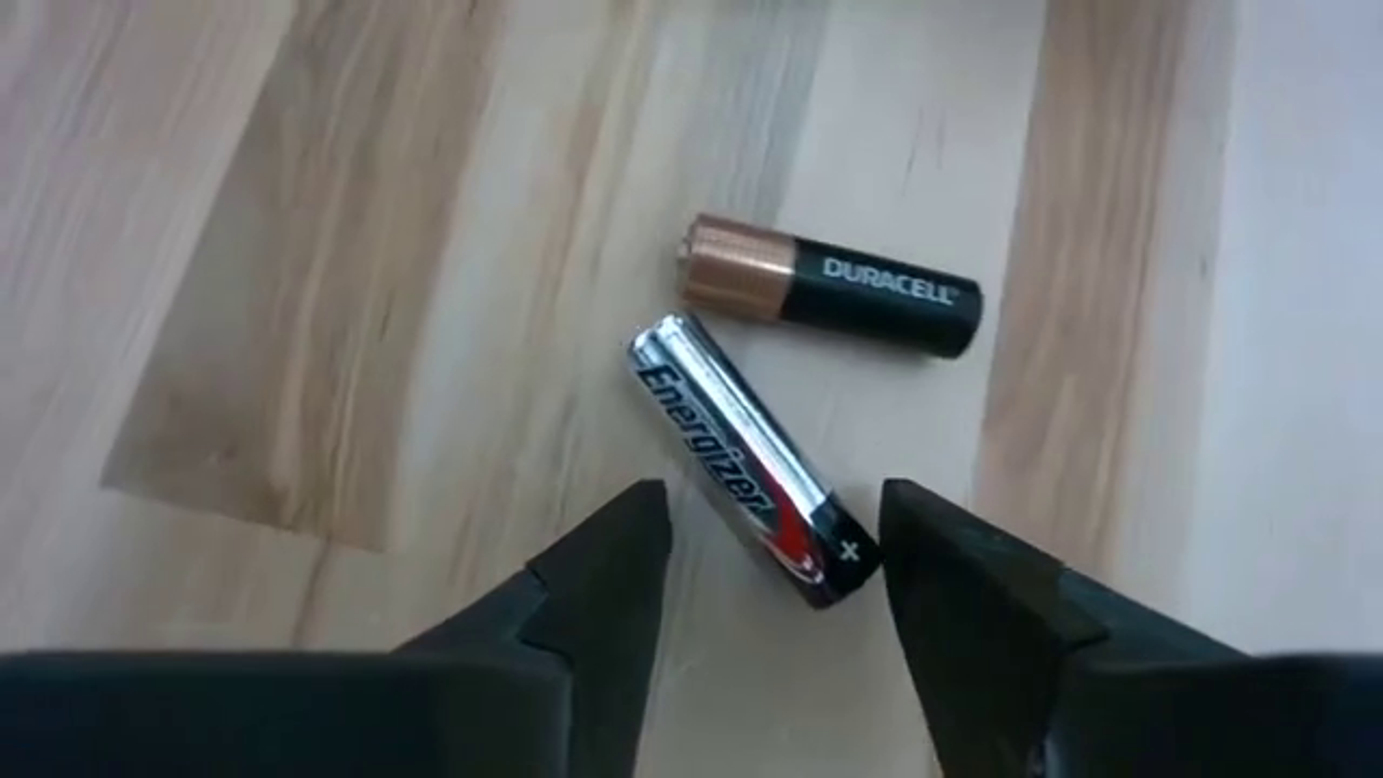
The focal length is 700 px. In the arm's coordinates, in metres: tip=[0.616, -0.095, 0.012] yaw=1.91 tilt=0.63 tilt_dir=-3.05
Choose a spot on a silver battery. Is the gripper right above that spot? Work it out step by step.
Silver battery: at (753, 459)
Where the gripper would land: (769, 512)
Offset right in the picture ≈ -0.004 m
Offset up in the picture ≈ 0.007 m
Picture right, in the arm's axes = (cos(yaw), sin(yaw)) = (cos(1.91), sin(1.91)) = (-0.333, 0.943)
Picture up, in the arm's axes = (-sin(yaw), cos(yaw)) = (-0.943, -0.333)
Move = offset right * picture right + offset up * picture up = -0.004 * (-0.333, 0.943) + 0.007 * (-0.943, -0.333) = (-0.005, -0.006) m
Target = tip + move = (0.616, -0.095) + (-0.005, -0.006) = (0.611, -0.101) m
Length of the move = sqrt((-0.005)^2 + (-0.006)^2) = 0.008 m
Lined up (within 0.02 m)? 0.008 < 0.02, so yes
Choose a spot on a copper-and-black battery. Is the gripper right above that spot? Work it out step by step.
Copper-and-black battery: at (835, 286)
Where the gripper would land: (769, 512)
Offset right in the picture ≈ 0.009 m
Offset up in the picture ≈ 0.034 m
Picture right, in the arm's axes = (cos(yaw), sin(yaw)) = (cos(1.91), sin(1.91)) = (-0.333, 0.943)
Picture up, in the arm's axes = (-sin(yaw), cos(yaw)) = (-0.943, -0.333)
Move = offset right * picture right + offset up * picture up = 0.009 * (-0.333, 0.943) + 0.034 * (-0.943, -0.333) = (-0.035, -0.003) m
Target = tip + move = (0.616, -0.095) + (-0.035, -0.003) = (0.581, -0.098) m
Length of the move = sqrt((-0.035)^2 + (-0.003)^2) = 0.035 m
Lined up (within 0.02 m)? 0.035 >= 0.02, so no
